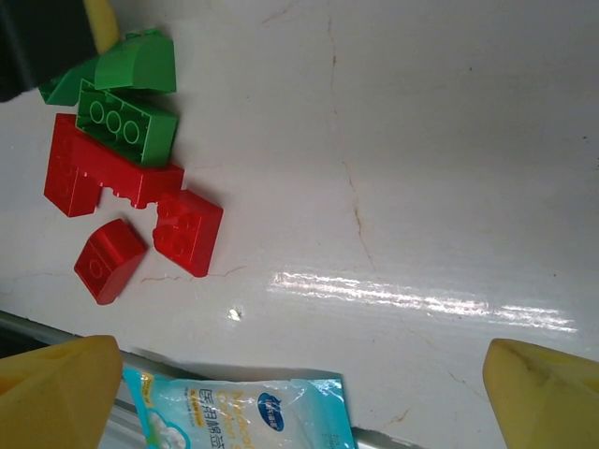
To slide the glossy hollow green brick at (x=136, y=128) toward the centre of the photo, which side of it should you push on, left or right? Left.
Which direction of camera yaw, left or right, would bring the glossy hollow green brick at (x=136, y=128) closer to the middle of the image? Left.
